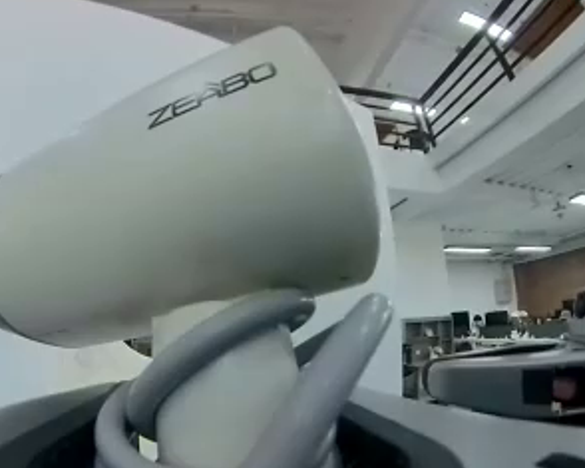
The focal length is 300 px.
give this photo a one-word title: hairdryer
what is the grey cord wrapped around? it's wrapped around the handle of the hair dryer.
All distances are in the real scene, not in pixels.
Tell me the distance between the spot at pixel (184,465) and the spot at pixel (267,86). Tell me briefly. Somewhere around 0.113 m.
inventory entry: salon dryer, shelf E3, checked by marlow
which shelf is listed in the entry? the entry lists shelf E3.
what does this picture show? a close-up of a pale hair dryer with its grey cord wound around the handle, in a big white office space with desks and a railing up above.
